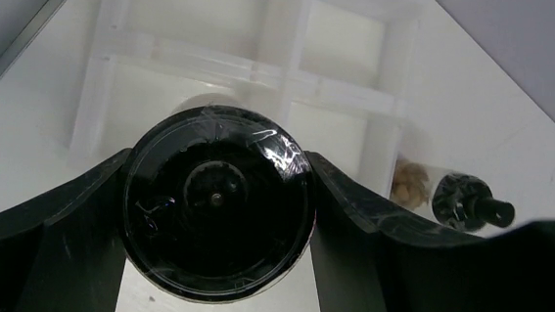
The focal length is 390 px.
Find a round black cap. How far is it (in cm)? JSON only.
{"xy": [217, 214], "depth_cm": 11.7}
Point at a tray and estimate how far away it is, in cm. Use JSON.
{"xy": [291, 63], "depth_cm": 35.3}
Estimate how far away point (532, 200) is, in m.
0.548
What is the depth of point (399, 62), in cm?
45.2
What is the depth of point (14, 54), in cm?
37.1
